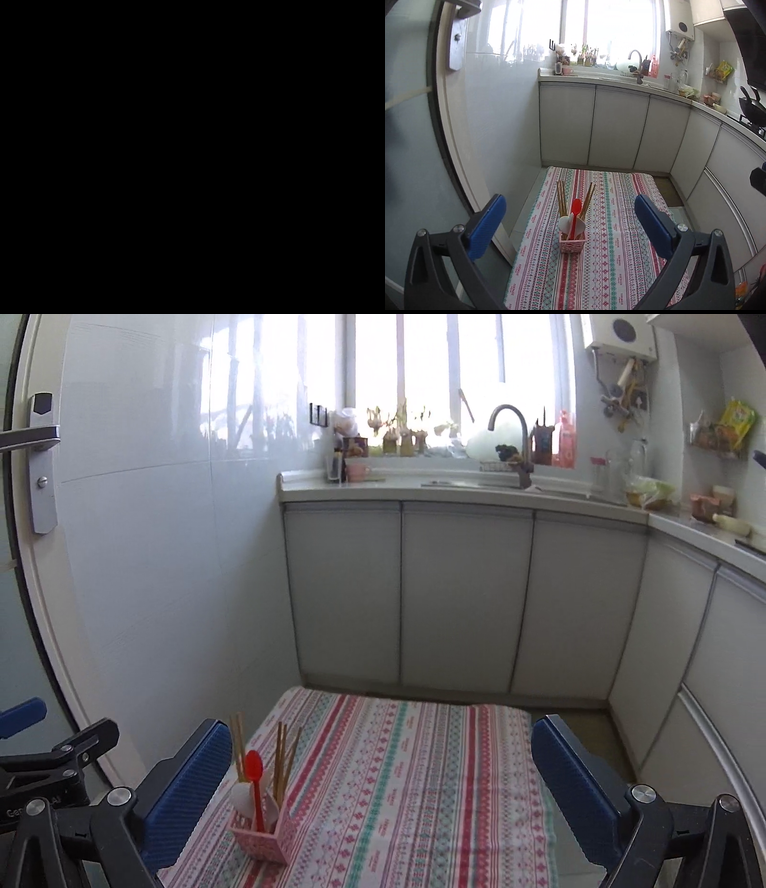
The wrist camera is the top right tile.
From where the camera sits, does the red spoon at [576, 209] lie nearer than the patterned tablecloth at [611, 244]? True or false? True.
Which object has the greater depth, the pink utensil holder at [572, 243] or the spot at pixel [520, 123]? The spot at pixel [520, 123], I'd say.
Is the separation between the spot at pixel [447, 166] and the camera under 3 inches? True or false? False.
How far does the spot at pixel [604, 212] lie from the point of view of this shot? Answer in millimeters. Depth: 553 millimeters.
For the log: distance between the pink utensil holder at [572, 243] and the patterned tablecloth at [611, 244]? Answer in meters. Looks like 0.153 meters.
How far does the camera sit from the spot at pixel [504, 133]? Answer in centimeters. Roughly 58.3 centimeters from the viewpoint.
